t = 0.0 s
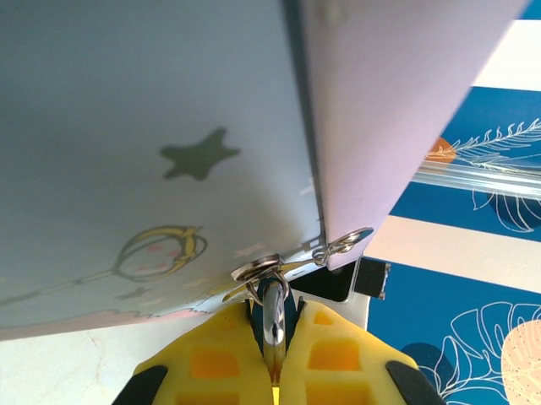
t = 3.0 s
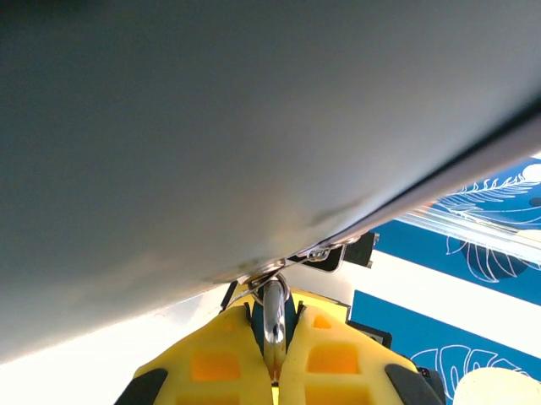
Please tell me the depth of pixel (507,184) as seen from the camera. About 65.5 centimetres.
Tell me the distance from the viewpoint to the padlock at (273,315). Around 7.7 centimetres.
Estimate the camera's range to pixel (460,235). Somewhere near 81.0 centimetres.
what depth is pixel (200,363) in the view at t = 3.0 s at Depth: 6.5 centimetres.
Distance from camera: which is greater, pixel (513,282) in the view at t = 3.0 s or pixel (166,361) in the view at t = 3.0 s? Pixel (513,282) in the view at t = 3.0 s is deeper.
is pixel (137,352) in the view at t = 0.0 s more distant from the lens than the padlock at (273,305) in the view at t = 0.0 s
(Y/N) Y
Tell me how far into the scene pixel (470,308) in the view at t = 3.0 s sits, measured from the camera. The depth is 73.7 centimetres.
